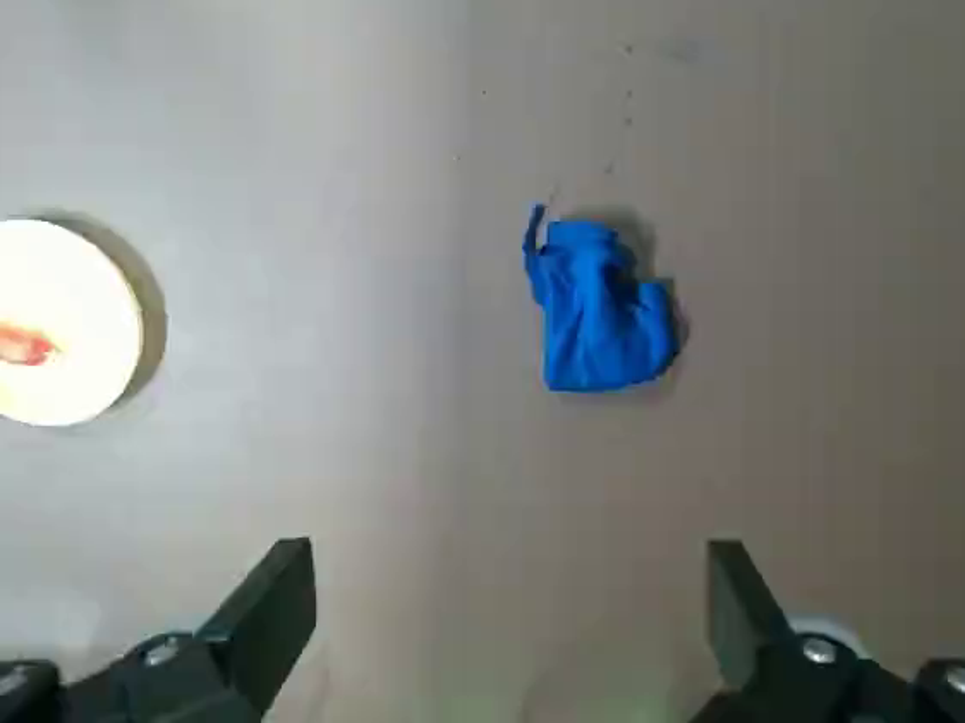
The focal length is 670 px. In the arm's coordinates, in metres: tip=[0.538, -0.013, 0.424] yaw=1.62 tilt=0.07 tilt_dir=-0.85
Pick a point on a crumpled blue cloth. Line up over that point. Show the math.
Crumpled blue cloth: at (598, 308)
Going straight down, the gripper lands at: (568, 303)
Error right in the image ≈ 0.025 m
Error up in the image ≈ -0.001 m
Image right, in the arm's axes = (cos(yaw), sin(yaw)) = (cos(1.62), sin(1.62)) = (-0.049, 0.999)
Image up, in the arm's axes = (-sin(yaw), cos(yaw)) = (-0.999, -0.049)
Move = error right · image right + error up · image up = 0.025 · (-0.049, 0.999) + (-0.001) · (-0.999, -0.049) = (0.000, 0.025) m
Target = tip + move = (0.538, -0.013) + (0.000, 0.025) = (0.538, 0.012) m
Length of the move = √(0.000² + 0.025²) = 0.025 m
Lined up already (within 0.02 m)? 0.025 ≥ 0.02, so no
